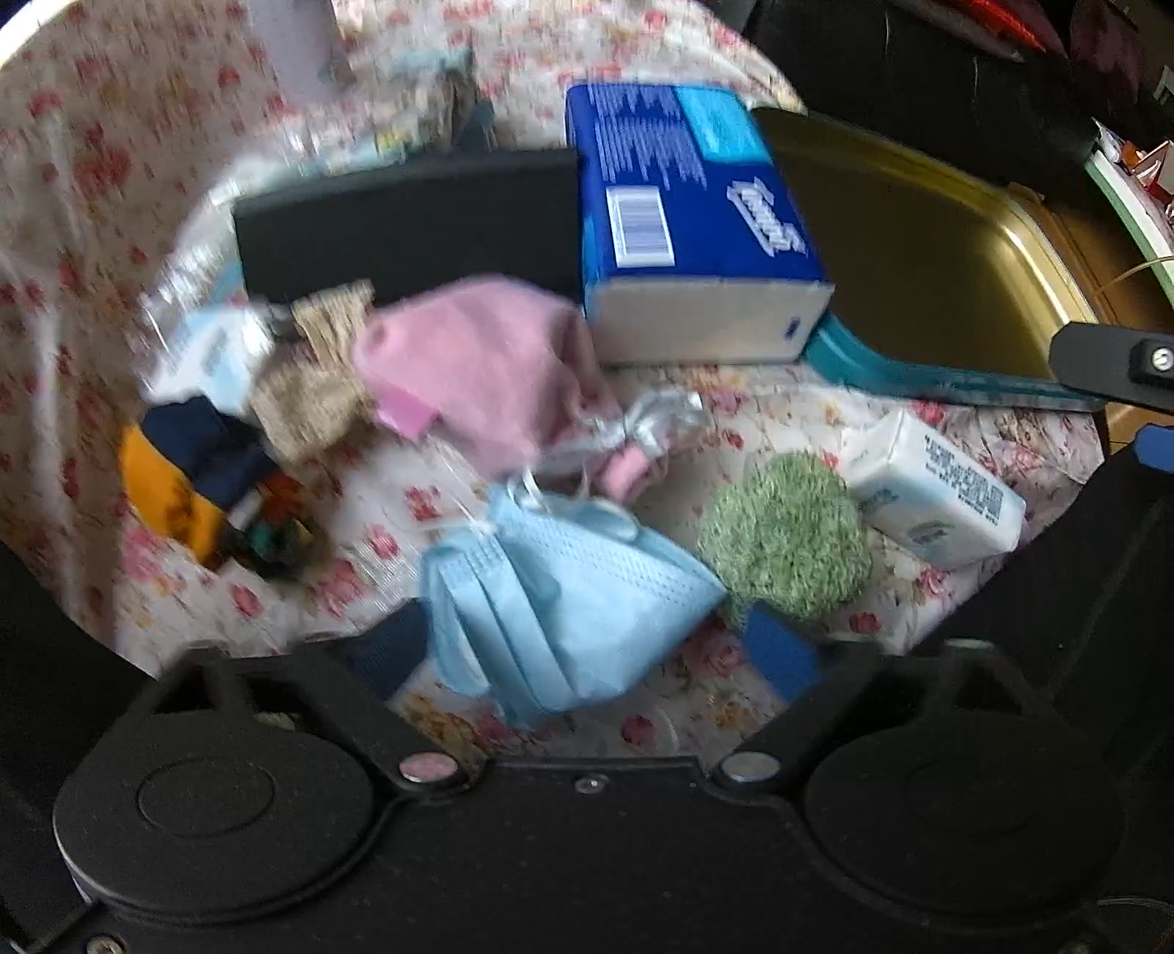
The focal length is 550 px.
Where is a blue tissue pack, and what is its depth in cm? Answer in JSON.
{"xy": [698, 256], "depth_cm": 18.2}
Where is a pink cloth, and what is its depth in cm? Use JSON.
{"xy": [491, 365], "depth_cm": 15.8}
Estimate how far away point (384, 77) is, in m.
0.34
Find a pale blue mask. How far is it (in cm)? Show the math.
Pixel: (556, 601)
Edge pixels: (458, 693), (632, 517)
Apparent size = √((632 − 458)² + (693 − 517)²) = 247 px
Physical size ≈ 7.4 cm
Depth = focal length × physical size ÷ apparent size = 550 × 7.4 ÷ 247 = 16.5 cm
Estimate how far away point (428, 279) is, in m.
0.22
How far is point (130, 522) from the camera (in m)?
0.20
